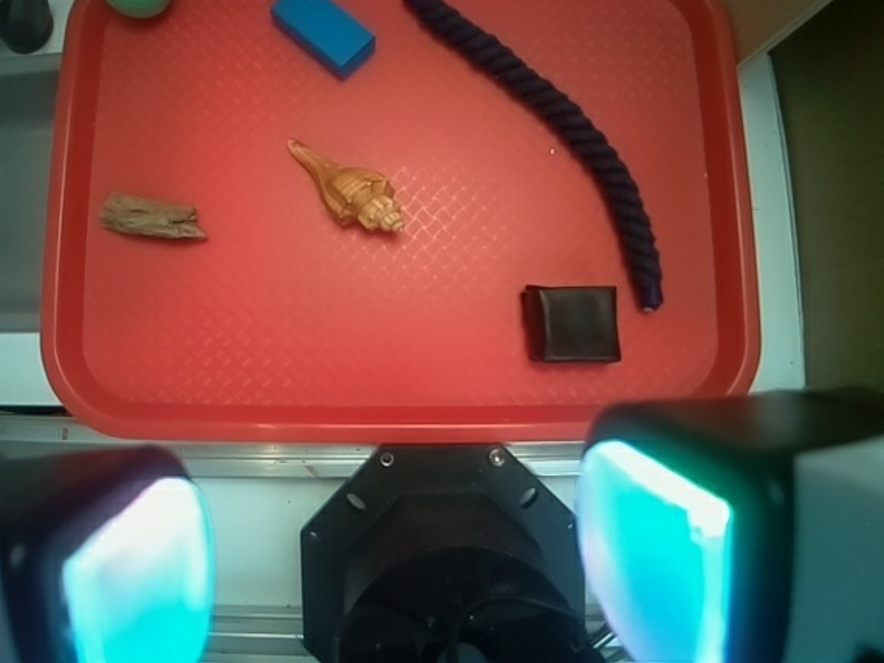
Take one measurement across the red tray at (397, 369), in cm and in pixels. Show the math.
Physical size ≈ 40.7 cm
Edge pixels: (50, 190), (746, 190)
Size in the image = 746 - 50 = 696 px
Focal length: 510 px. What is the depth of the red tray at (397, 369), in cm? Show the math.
Depth = focal length × physical size / size in the image = 510 × 40.7 / 696 = 29.8 cm
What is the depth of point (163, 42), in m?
0.30
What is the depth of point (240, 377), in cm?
28.8
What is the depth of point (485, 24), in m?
0.31
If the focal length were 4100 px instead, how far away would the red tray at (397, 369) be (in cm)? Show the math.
Depth = focal length × physical size / size in the image = 4100 × 40.7 / 696 = 239.8 cm
